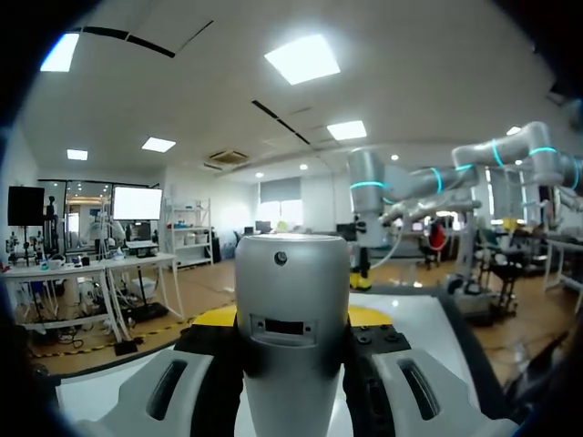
Query: Compared with pixel (283,368), is pixel (230,107) closer to the camera?
A) No
B) Yes
Result: A) No
Query: please estimate depth for pixel (185,172)
A) 157cm
B) 442cm
C) 313cm
D) 221cm
Result: B) 442cm
Query: How far back from the lens is pixel (219,251)?
A) 514cm
B) 238cm
C) 110cm
Result: A) 514cm
Query: Are the camera and pixel (263,167) separated by more than 800cm?
A) Yes
B) No
Result: B) No
Query: In terms of distance to the camera, which is greater: pixel (196,159) or pixel (269,204)?
A) pixel (269,204)
B) pixel (196,159)
Result: A) pixel (269,204)
Query: how far pixel (185,172) from pixel (196,159)
A) 78cm
B) 127cm
Result: A) 78cm
Query: How far does pixel (283,368) sit from pixel (230,107)?
A) 201cm
B) 286cm
Result: B) 286cm
